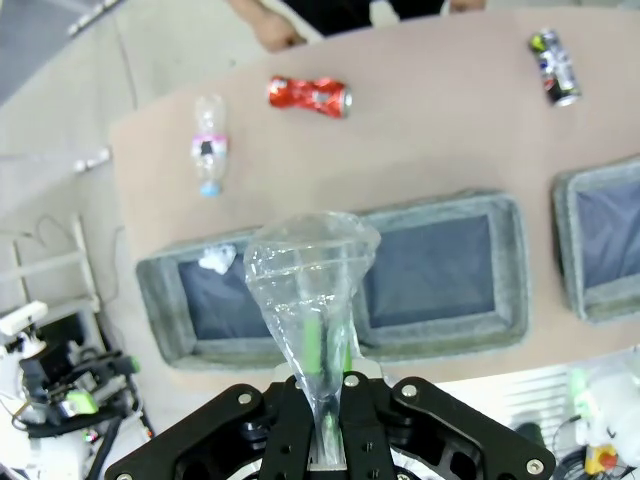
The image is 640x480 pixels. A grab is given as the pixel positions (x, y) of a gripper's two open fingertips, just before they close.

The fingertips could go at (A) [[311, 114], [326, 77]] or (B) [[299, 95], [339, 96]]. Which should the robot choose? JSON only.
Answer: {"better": "A", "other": "too_narrow"}

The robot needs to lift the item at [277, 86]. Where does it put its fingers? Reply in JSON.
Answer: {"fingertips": [[306, 115], [315, 76]]}

